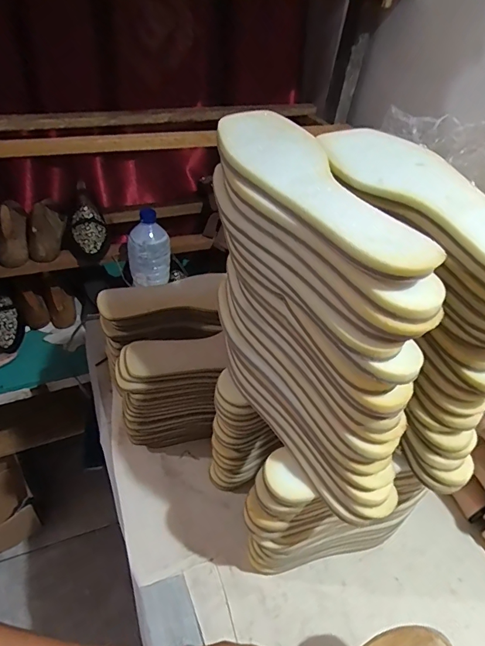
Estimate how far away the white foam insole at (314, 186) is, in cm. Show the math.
Edges: (224, 116), (432, 270)
True size: about 19.5 cm
Size in the image = sqrt((432 - 224)^2 + (270 - 116)^2) = 259 px
Focal length: about 410 px
Depth = focal length * true size / size in the image = 410 * 19.5 / 259 = 30.9 cm
